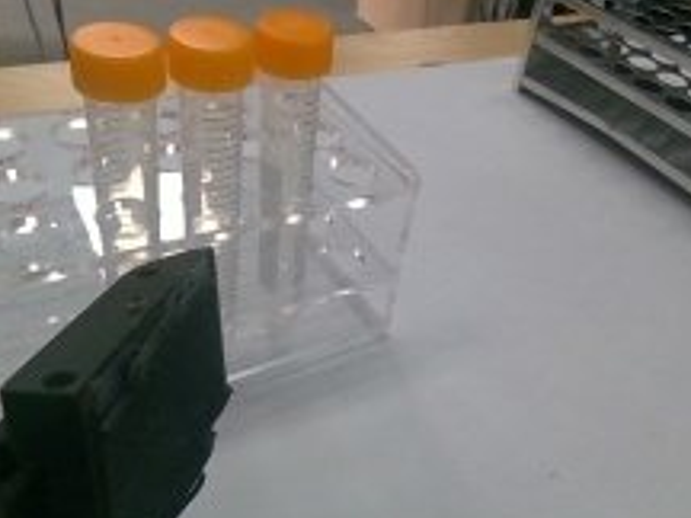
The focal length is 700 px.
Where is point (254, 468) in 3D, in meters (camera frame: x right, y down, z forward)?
(-0.028, 0.066, 0.221)

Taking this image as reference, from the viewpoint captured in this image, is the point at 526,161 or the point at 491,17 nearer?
the point at 526,161

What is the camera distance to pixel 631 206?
367 millimetres

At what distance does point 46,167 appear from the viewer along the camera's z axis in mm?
213

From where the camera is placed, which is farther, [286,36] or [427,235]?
[427,235]

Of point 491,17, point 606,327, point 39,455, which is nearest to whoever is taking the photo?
point 39,455

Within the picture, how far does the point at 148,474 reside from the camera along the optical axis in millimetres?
75

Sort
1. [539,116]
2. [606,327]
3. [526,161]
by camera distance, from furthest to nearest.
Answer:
[539,116]
[526,161]
[606,327]

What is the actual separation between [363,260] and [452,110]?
0.699 feet

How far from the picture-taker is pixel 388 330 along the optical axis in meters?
0.274

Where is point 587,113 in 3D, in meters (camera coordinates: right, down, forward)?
(0.148, -0.089, 0.414)

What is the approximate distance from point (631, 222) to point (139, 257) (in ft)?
0.860

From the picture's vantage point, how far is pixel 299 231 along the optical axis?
22.1 cm

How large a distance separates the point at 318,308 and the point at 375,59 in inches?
12.30

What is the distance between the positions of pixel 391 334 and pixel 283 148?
10.1cm

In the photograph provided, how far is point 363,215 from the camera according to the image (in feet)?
0.789

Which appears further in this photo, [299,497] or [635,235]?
[635,235]

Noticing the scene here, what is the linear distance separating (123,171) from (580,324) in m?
0.196

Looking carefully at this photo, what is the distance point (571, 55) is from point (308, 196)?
0.267m

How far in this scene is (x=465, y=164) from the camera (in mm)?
379

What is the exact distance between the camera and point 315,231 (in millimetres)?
245

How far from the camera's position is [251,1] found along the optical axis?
7.838 feet

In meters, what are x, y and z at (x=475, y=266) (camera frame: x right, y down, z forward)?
(0.059, 0.004, 0.311)
